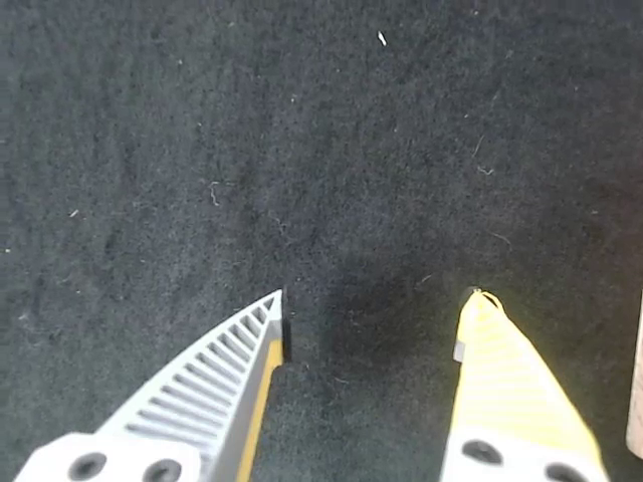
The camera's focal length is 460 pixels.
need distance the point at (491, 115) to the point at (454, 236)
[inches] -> ~1.5 inches.
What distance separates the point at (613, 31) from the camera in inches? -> ~5.2 inches.
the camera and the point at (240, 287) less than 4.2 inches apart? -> Nope.
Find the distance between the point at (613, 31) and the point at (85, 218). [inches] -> ~6.8 inches.
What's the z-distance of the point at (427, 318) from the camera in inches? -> ~5.4 inches.
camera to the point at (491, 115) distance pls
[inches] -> ~5.3 inches.
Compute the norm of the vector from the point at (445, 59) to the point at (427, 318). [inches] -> ~3.1 inches.
